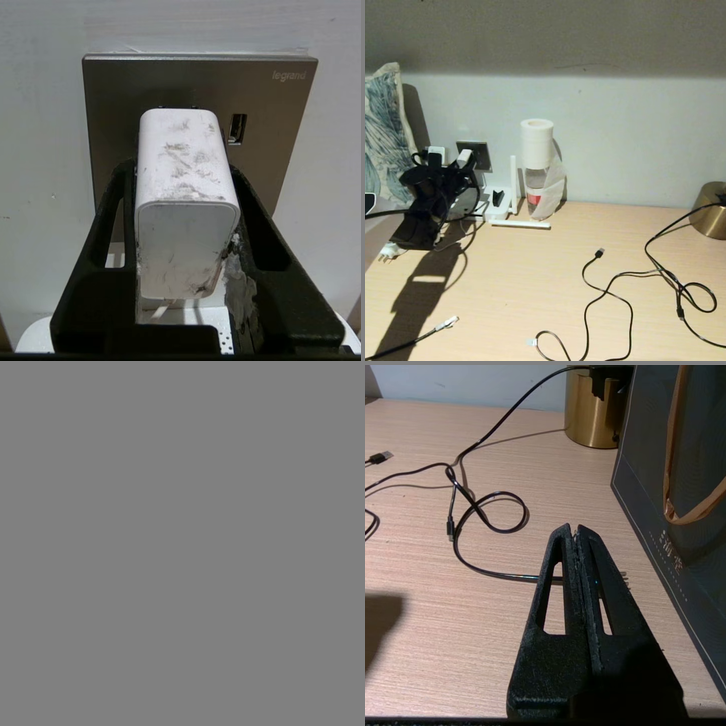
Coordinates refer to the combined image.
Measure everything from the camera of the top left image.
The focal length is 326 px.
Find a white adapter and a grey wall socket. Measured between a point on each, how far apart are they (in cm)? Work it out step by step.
White adapter: pixel (183, 200), depth ≈ 9.0 cm
Grey wall socket: pixel (278, 115), depth ≈ 13.0 cm
Gap across the image ≈ 5.3 cm
Depth gap = 13.0 - 9.0 = 4.0 cm
Straight-line distance = sqrt(gap across the image^2 + depth gap^2) = sqrt(5.3^2 + 4.0^2) = 6.6 cm
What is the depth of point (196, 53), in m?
0.123
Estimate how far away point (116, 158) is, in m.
0.137
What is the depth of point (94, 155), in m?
0.136
